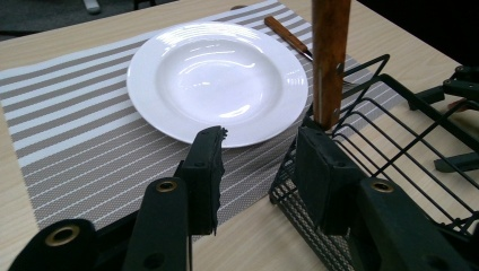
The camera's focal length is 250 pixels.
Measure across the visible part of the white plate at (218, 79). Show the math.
Physical size ~ 20.6 cm
Edge pixels: (129, 67), (306, 101)
Size in the image = sqrt((306 - 129)**2 + (101 - 67)**2) = 180 px
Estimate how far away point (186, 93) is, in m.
0.302
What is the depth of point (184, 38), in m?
0.326
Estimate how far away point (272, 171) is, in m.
0.263
